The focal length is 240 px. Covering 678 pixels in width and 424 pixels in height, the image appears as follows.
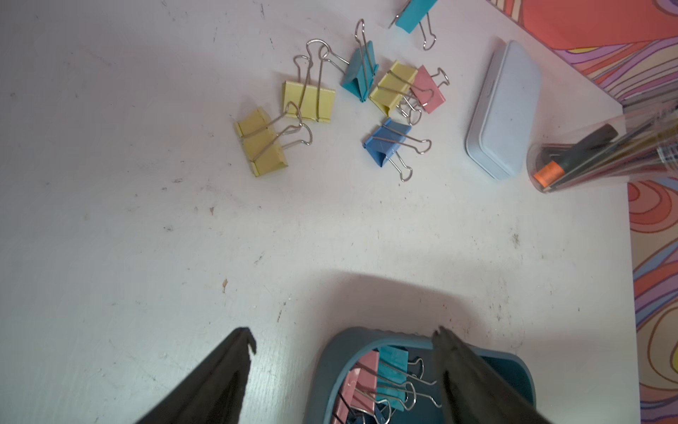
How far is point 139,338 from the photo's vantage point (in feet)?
0.600

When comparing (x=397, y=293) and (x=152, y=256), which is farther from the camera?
(x=397, y=293)

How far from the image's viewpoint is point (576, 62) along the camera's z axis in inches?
20.35

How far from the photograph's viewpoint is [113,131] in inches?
7.44

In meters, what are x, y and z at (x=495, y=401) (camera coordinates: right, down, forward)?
(0.040, 0.046, 0.060)

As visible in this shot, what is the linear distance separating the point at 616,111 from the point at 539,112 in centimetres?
30.7

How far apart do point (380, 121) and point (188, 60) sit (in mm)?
204

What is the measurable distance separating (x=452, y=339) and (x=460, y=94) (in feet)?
1.185

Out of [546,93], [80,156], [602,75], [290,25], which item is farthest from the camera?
[602,75]

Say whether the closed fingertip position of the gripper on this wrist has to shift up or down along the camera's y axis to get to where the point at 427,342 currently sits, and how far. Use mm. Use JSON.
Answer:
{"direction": "down", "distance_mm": 59}

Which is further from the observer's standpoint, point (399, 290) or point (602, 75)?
point (602, 75)

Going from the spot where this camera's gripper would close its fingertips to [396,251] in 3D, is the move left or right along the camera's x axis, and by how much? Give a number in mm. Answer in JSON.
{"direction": "right", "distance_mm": 67}

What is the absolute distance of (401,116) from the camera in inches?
11.99

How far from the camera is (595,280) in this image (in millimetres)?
439

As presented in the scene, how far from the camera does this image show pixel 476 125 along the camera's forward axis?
1.102 feet

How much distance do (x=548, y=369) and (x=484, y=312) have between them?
161 millimetres

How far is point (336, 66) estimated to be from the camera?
27.4cm

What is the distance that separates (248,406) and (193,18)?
1.090ft

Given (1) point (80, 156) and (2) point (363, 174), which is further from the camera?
(2) point (363, 174)

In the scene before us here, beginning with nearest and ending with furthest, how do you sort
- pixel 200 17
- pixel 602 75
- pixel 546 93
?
pixel 200 17, pixel 546 93, pixel 602 75

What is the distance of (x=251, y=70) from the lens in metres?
0.236

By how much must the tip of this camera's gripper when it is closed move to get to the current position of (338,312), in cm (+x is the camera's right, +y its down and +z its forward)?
(-0.1, 5.1, 15.0)

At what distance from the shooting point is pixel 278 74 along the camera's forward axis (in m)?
0.247

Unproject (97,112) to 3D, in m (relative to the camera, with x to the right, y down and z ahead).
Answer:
(-0.191, -0.071, 0.186)

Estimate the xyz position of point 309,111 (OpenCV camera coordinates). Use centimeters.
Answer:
(-3.2, -9.4, 24.5)

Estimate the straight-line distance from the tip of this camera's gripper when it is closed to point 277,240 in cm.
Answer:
14.9

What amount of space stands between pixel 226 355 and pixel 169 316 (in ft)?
0.506
